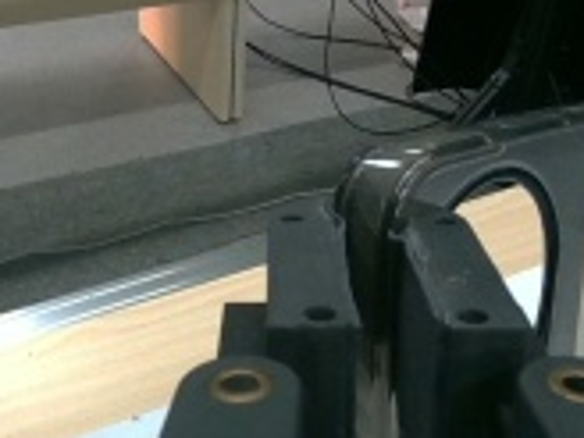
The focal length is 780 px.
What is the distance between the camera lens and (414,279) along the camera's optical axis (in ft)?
0.29

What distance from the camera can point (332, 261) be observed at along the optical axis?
0.09 meters

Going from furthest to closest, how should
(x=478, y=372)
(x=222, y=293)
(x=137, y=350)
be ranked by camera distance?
(x=222, y=293), (x=137, y=350), (x=478, y=372)

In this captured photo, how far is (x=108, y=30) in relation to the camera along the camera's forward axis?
7.455ft

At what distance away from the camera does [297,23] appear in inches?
92.68

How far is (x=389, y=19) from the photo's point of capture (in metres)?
2.20

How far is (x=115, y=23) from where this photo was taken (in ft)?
7.61

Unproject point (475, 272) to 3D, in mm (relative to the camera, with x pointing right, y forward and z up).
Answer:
(21, 87, -6)

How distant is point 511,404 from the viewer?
0.08 m

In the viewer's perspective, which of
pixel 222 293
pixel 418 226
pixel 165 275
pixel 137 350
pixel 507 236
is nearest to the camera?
pixel 418 226

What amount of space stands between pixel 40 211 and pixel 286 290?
158.8cm

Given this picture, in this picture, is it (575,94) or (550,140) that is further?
(575,94)

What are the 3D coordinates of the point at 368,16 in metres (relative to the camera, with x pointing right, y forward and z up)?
(0.233, 2.335, 0.616)

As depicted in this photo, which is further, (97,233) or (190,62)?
(190,62)

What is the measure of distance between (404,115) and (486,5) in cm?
47.3

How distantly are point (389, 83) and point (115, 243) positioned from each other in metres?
0.94

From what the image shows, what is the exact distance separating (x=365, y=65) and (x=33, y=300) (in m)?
1.19

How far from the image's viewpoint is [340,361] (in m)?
0.08

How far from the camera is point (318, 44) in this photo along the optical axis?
2270 mm

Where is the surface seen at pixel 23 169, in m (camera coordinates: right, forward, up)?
(-0.590, 1.702, 0.110)

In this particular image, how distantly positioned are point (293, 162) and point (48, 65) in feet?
2.54

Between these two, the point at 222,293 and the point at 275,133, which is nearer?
the point at 222,293
